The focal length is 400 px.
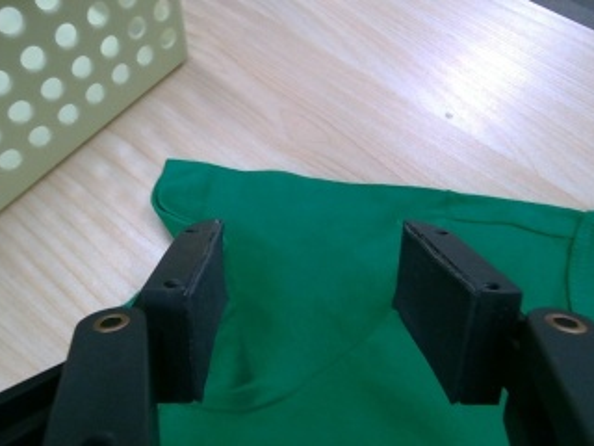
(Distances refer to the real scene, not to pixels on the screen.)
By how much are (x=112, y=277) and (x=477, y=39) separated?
0.23 m

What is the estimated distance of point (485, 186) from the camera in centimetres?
19.5

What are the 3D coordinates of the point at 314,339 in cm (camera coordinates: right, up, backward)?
(0.6, -4.4, -15.4)

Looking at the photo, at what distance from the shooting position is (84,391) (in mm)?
50

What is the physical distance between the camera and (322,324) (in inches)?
6.17

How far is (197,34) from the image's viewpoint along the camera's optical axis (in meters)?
0.23

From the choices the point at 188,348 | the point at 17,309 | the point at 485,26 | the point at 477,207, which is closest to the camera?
the point at 188,348

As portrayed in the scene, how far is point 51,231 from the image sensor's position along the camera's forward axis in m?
0.17

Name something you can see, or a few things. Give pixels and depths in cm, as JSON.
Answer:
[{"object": "counter", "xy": [439, 103], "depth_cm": 21.6}]

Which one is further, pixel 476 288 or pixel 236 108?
pixel 236 108

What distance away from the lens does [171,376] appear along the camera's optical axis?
7.2cm

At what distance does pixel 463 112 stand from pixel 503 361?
0.555 ft

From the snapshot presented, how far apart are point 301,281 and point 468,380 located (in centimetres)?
9.3

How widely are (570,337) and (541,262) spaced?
0.13 m

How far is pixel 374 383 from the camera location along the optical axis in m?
0.15

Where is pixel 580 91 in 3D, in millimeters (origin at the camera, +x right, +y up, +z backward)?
(153, 71, -227)

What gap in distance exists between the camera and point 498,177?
19.8cm

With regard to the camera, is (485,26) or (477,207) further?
(485,26)
